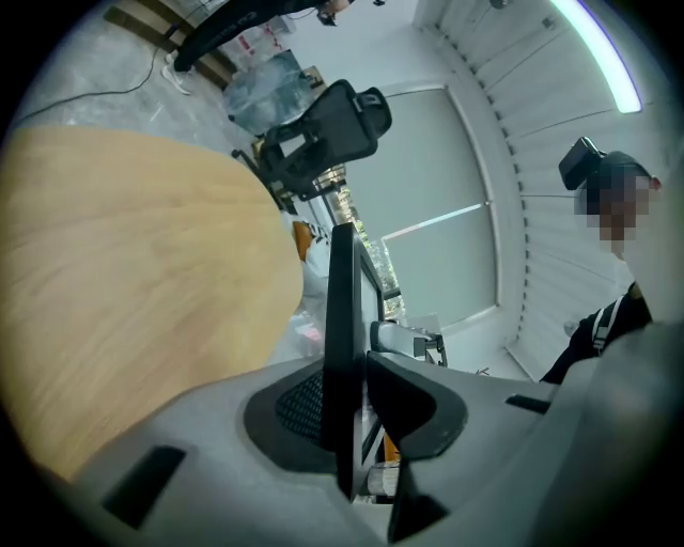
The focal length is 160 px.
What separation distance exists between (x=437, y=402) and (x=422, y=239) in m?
2.11

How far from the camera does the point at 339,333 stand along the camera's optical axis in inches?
3.75

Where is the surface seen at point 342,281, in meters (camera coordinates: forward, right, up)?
(0.106, -0.001, -0.005)

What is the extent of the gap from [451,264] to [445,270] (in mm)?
123

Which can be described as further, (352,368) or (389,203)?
(389,203)

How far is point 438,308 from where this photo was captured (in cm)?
222.6

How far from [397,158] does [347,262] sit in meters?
2.00

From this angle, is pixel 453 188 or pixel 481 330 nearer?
pixel 453 188

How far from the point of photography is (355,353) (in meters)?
0.09

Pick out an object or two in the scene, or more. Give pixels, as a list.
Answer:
- black office chair (320, 134)

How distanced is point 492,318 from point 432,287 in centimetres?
130.6

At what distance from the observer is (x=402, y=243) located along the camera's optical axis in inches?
76.04

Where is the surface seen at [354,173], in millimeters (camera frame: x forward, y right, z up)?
(1659, 111, 1134)

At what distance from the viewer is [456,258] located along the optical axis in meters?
1.91

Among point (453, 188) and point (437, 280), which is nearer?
point (453, 188)

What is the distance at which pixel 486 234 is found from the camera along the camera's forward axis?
5.649ft

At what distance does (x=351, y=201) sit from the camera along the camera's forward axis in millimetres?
1785

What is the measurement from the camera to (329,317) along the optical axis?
9.9cm
